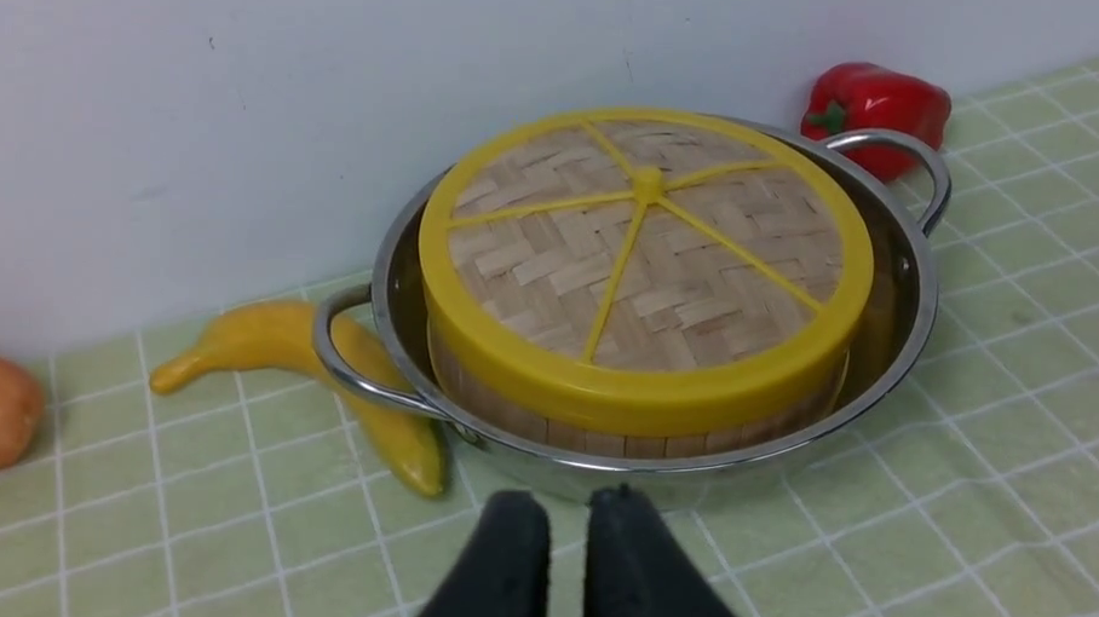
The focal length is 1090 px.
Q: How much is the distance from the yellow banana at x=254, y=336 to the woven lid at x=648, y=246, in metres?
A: Around 0.226 metres.
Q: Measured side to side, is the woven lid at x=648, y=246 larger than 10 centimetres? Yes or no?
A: Yes.
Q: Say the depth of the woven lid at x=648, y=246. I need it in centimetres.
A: Around 50.3 centimetres.
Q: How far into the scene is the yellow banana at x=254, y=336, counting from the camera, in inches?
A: Around 23.2 inches.
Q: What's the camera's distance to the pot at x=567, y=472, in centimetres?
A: Around 47.4 centimetres.
